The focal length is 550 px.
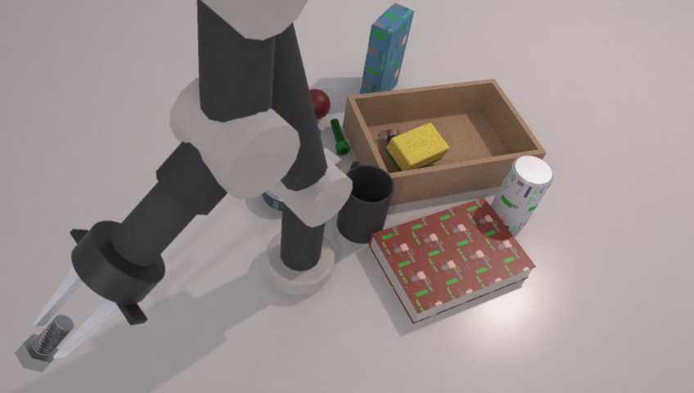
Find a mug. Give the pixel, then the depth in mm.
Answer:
[364,214], 818 mm

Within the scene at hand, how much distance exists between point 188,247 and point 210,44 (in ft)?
1.600

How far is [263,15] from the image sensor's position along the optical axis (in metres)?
0.395

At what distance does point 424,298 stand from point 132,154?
21.43 inches

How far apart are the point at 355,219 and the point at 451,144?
12.13 inches

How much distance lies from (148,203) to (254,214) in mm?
414

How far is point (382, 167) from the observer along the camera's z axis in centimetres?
88.6

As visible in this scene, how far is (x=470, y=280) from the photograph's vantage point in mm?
819

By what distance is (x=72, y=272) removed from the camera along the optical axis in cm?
51.9

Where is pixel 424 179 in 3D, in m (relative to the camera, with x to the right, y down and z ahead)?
(0.127, -0.027, 0.904)

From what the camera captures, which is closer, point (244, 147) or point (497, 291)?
point (244, 147)

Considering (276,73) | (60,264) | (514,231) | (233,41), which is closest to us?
(233,41)

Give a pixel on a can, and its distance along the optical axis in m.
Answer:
[521, 191], 0.853 m

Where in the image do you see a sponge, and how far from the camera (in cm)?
[416,148], 94.1 cm

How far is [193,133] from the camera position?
1.487 ft

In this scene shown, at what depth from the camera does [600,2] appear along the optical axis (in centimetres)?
145.2

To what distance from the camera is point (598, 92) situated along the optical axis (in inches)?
47.37

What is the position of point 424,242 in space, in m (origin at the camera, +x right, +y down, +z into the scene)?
(0.119, 0.071, 0.853)

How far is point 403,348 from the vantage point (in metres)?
0.775

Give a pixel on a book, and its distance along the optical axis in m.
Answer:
[449, 258], 0.840 m

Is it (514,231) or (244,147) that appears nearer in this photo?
(244,147)
